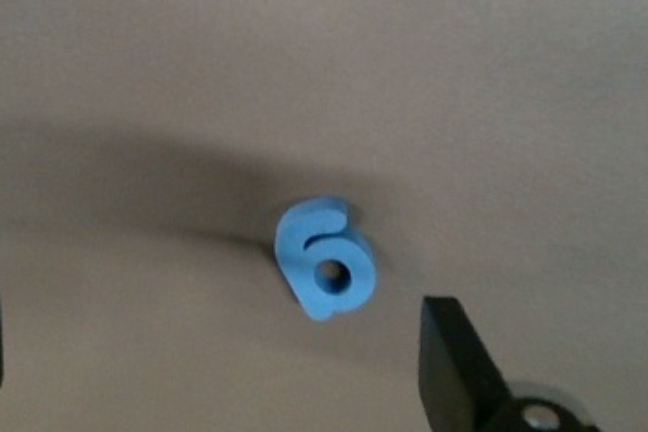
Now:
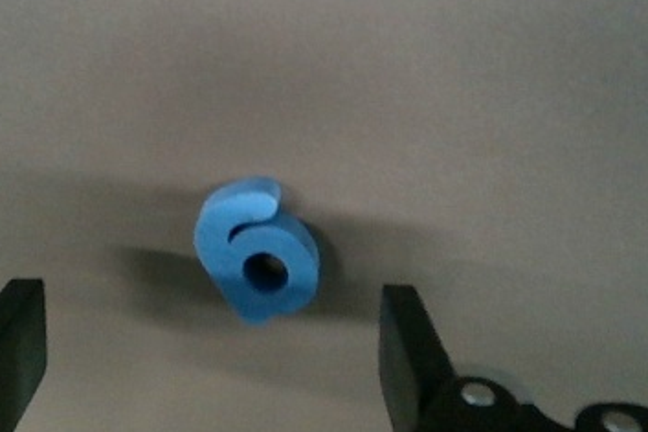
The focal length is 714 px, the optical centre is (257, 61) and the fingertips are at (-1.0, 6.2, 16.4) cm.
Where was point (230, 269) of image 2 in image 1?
[302, 270]
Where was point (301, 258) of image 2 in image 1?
[364, 265]
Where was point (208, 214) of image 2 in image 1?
[287, 225]
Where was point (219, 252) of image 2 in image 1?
[294, 257]
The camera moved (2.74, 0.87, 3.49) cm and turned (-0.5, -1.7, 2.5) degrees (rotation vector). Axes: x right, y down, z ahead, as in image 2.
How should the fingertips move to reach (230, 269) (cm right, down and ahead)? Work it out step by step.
Same point in image 1: (302, 270)
Lens distortion: small
Corrected for the turn = (302, 270) rotated by (0.5, 1.7, -2.5) degrees = (332, 261)
Shift in x = 332 − 230 = 102 px
Pixels from centre = 332 − 257 = 75 px
Depth = (focal length × move right − pixels from centre × move ahead) / shift = (714 × 2.74 − 75 × 3.49) / 102 = (1956.36 − 261.75) / 102 = 1694.61 / 102 = 16.6 cm
Right of the camera = (x − centre x) × depth / focal length = (230 − 257) × 16.6 / 714 = -0.6 cm
Down from the camera = (y − centre y) × depth / focal length = (269 − 61) × 16.6 / 714 = 4.8 cm
From the fingertips = (right, down, depth) − fingertips = (-0.6, 4.8, 16.6) − (-1.0, 6.2, 16.4) = (0.4, -1.4, 0.2) cm
Would the fingertips close on that exact spot? maybe
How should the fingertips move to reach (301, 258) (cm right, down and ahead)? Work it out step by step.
Same point in image 1: (364, 265)
Lens distortion: small
Corrected for the turn = (364, 265) rotated by (0.5, 1.7, -2.5) degrees = (394, 254)
Shift in x = 394 − 301 = 93 px
Pixels from centre = 394 − 257 = 137 px
Depth = (focal length × move right − pixels from centre × move ahead) / shift = (714 × 2.74 − 137 × 3.49) / 93 = (1956.36 − 478.13) / 93 = 1478.23 / 93 = 15.9 cm
Right of the camera = (x − centre x) × depth / focal length = (301 − 257) × 15.9 / 714 = 1.0 cm
Down from the camera = (y − centre y) × depth / focal length = (258 − 61) × 15.9 / 714 = 4.4 cm
From the fingertips = (right, down, depth) − fingertips = (1.0, 4.4, 15.9) − (-1.0, 6.2, 16.4) = (2.0, -1.8, -0.5) cm
Would the fingertips close on that exact spot? no
